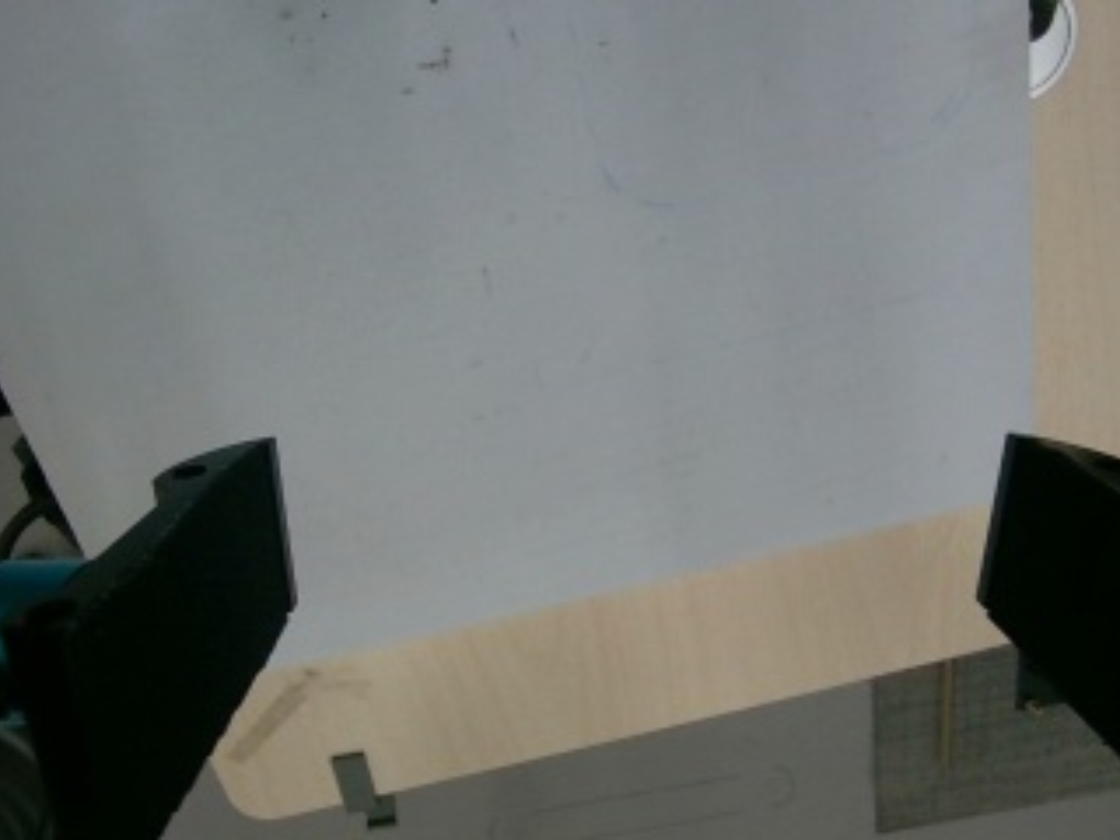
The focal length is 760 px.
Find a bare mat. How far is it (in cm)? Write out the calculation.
Location: (547, 316)
Edge pixels: (12, 409), (1030, 409)
Apparent size = 1030 - 12 = 1018 px
Actual size ≈ 52.8 cm
Depth = focal length × actual size / apparent size = 760 × 52.8 / 1018 = 39.4 cm
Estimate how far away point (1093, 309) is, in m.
0.425
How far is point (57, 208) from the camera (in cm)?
33.9
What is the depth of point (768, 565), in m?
0.459
